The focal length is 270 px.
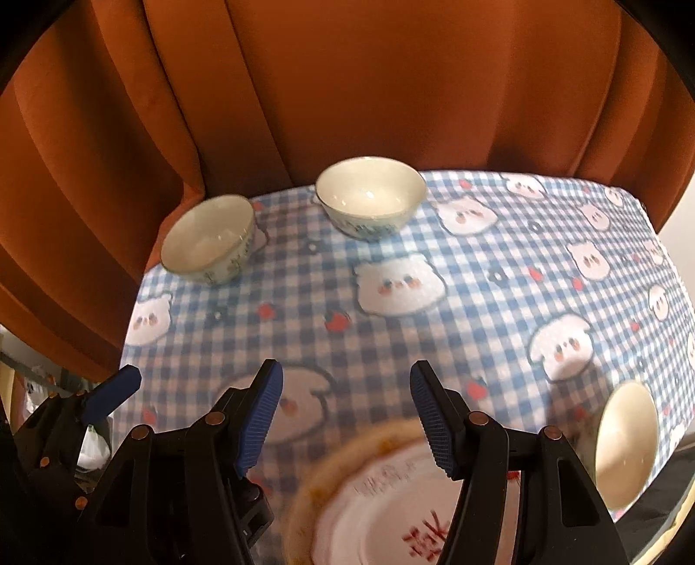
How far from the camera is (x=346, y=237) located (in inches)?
13.18

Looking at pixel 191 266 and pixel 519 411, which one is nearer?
pixel 519 411

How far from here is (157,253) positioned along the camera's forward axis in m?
0.342

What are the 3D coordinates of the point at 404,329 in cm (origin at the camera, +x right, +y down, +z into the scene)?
(5.9, 3.1, 26.3)

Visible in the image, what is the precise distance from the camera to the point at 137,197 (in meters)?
0.330

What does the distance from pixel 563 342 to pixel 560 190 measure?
35.3cm

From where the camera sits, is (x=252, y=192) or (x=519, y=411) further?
(x=252, y=192)

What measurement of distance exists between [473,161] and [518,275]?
234mm

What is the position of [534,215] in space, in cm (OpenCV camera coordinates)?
(31.0, -13.5, 34.3)

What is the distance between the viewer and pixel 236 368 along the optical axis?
0.830 ft

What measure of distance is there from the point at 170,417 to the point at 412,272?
0.319 m

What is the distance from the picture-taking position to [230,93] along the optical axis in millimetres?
228

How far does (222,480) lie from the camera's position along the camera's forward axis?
0.165ft

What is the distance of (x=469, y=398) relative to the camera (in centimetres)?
21.9

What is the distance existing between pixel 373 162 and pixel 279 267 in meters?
0.182

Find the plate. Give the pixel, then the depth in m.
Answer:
(391,500), 0.155 m

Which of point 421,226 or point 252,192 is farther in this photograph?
point 252,192

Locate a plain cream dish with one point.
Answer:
[626, 443]

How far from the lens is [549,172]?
386 millimetres
